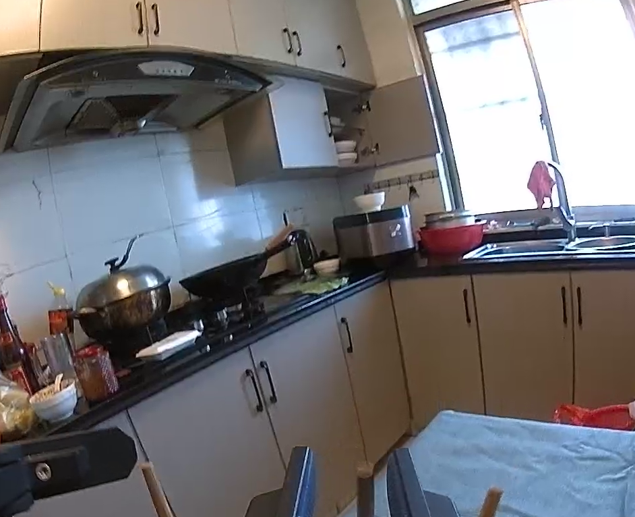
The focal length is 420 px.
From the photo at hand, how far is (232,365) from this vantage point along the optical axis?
1.04 metres

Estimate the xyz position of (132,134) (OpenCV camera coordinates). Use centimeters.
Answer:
(-70.7, -50.9, 144.7)

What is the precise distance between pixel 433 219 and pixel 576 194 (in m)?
0.72

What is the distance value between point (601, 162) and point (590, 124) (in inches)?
7.32

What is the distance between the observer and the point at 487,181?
6.518 ft

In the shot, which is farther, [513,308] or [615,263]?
[513,308]

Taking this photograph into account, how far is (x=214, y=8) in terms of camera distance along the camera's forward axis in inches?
51.28

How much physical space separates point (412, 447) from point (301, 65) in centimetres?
159.7

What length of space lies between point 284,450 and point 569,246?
1.26 metres

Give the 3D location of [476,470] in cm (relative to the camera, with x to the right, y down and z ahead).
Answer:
(18.4, 23.7, 40.4)

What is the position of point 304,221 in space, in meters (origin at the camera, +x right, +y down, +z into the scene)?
(-0.068, -0.191, 2.139)

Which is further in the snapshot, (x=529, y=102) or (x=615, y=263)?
(x=529, y=102)

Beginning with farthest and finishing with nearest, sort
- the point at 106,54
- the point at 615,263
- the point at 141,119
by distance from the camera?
the point at 141,119 → the point at 615,263 → the point at 106,54

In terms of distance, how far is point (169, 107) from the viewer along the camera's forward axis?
4.493ft

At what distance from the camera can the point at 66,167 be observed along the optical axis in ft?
4.06

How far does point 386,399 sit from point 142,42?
1.59m

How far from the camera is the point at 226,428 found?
997 mm

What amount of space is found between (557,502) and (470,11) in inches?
88.11

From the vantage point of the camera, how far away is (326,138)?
6.119ft

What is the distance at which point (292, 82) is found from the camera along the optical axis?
5.611 ft

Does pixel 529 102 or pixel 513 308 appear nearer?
pixel 513 308

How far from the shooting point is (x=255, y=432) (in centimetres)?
107.0

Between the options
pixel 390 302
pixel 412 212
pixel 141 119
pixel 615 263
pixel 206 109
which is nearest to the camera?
pixel 615 263
